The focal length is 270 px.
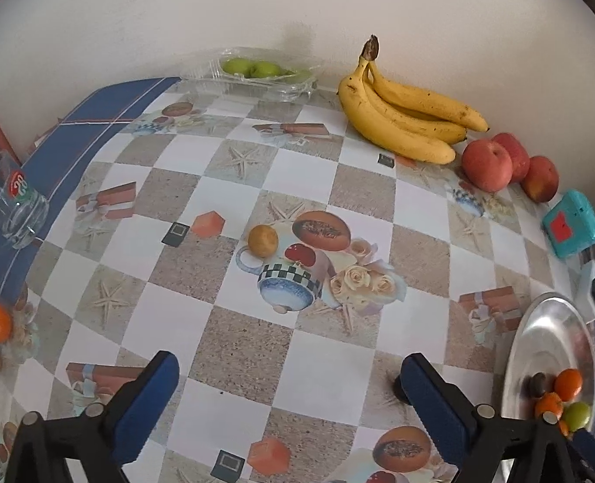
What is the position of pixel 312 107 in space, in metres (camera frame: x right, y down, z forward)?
(0.023, -0.197, 0.359)

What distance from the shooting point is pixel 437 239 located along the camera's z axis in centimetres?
25.0

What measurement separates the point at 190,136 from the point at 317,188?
175 mm

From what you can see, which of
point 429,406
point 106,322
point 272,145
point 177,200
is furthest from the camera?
point 272,145

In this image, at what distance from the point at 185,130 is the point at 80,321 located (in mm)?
260

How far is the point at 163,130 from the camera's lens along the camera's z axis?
31.1 centimetres

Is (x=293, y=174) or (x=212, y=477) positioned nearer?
(x=212, y=477)

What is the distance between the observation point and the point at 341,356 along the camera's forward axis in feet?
0.62

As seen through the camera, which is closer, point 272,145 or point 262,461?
point 262,461

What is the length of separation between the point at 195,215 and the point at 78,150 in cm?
29.0

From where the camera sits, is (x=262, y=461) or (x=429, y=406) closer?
(x=429, y=406)

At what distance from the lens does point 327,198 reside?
26.3cm

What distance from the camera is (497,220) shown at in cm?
27.7

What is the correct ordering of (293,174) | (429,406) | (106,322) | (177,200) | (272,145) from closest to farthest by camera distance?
(429,406), (106,322), (177,200), (293,174), (272,145)

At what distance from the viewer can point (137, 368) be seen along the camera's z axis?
16.8cm

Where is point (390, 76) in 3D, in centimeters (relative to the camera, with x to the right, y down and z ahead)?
(14.6, -26.5, 34.7)

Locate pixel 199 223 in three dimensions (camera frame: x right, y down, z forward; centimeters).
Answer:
(-9.2, -1.8, 24.0)

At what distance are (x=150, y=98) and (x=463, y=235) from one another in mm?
516

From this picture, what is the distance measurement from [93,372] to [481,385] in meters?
0.35

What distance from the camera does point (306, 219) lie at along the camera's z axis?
249mm

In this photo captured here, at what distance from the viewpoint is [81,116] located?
1.195 feet

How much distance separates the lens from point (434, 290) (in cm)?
22.1

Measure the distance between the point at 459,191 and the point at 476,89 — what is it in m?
0.20
